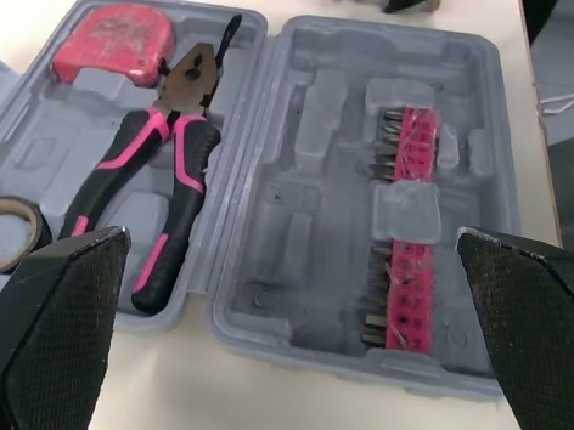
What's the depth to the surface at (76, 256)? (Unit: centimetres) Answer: 7.5 cm
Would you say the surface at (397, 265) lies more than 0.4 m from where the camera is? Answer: no
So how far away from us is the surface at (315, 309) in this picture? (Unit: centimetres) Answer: 19.4 cm
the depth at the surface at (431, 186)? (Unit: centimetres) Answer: 21.9 cm
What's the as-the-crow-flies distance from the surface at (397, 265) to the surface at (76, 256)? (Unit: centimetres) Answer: 14.6 cm
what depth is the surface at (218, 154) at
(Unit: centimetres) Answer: 22.7 cm
